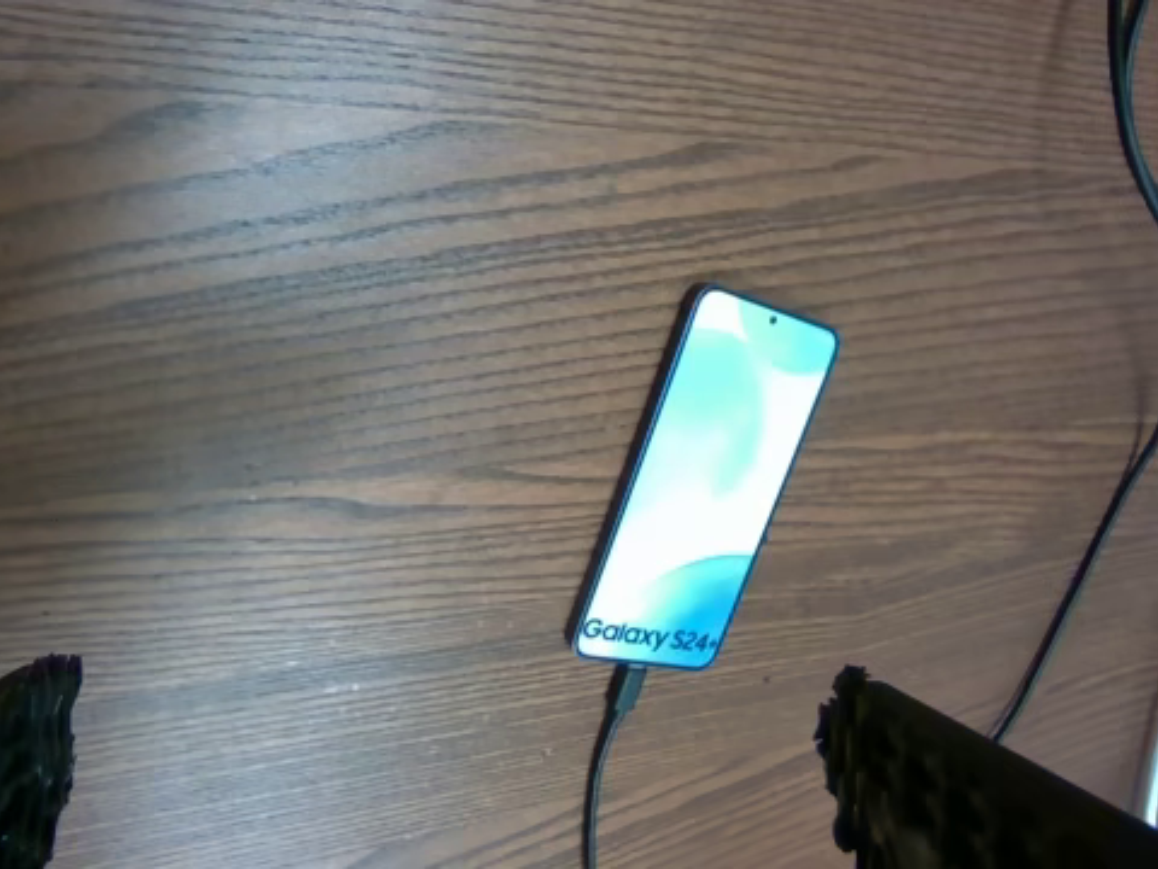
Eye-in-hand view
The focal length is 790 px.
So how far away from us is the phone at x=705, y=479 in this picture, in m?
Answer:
The camera is 0.318 metres from the phone at x=705, y=479.
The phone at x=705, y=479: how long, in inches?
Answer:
6.1 inches or so.
